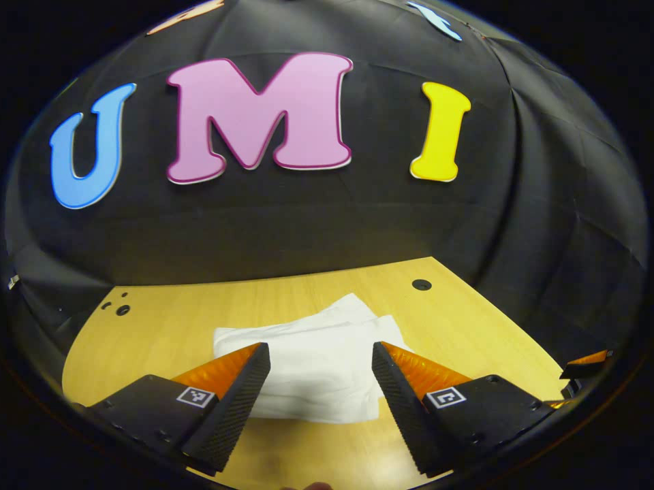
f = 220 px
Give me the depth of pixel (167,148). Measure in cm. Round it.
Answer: 27cm
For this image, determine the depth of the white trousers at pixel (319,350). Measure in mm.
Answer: 324mm
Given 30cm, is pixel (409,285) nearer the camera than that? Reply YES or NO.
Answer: NO
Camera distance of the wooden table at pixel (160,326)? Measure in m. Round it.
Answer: 0.36m
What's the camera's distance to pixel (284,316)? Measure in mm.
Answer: 422mm
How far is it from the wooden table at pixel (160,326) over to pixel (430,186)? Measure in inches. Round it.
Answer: 29in
